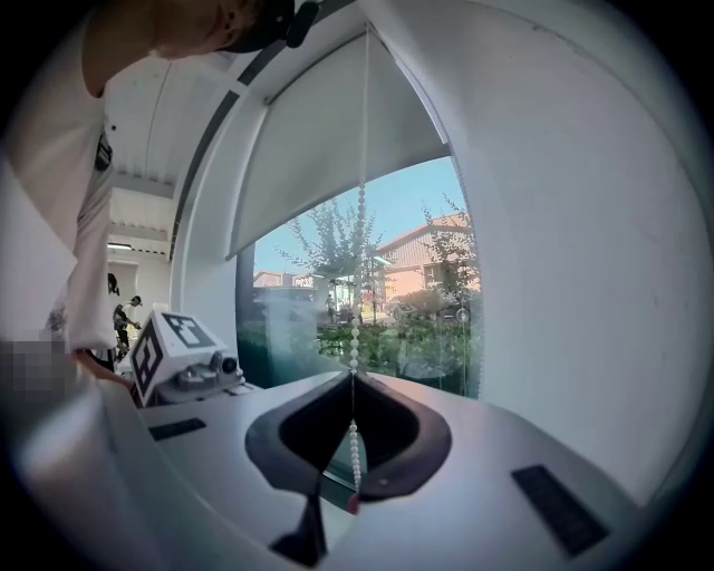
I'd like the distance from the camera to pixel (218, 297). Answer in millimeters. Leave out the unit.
522
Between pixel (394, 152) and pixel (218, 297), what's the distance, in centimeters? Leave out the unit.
69.9
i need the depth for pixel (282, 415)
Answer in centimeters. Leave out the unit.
4.5
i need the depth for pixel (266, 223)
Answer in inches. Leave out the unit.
16.7
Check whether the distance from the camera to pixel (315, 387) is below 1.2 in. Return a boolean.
False
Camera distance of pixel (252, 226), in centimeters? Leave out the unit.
46.9
